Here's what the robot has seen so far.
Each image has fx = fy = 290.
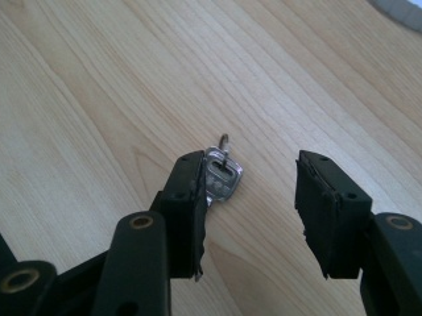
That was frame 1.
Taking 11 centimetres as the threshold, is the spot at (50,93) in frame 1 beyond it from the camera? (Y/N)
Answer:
Y
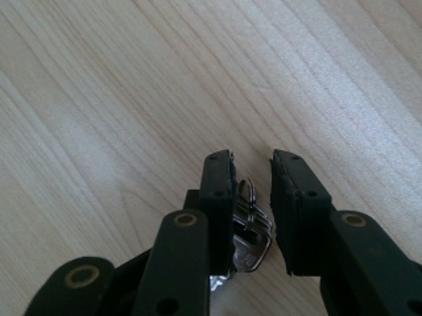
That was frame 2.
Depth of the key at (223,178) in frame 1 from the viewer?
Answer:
It's 15.8 centimetres away.
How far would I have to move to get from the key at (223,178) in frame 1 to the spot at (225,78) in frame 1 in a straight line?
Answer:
Roughly 6.4 centimetres.
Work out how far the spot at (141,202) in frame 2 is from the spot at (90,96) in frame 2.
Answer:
Looks like 5.2 centimetres.
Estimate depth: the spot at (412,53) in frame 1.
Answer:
Roughly 16.0 centimetres.
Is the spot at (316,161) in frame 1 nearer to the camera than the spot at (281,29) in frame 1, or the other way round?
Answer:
The spot at (316,161) in frame 1, it seems.
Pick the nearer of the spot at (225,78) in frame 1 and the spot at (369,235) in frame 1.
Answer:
That's the spot at (369,235) in frame 1.
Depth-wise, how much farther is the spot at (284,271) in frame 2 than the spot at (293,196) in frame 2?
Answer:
The spot at (284,271) in frame 2 is farther by 4.5 centimetres.
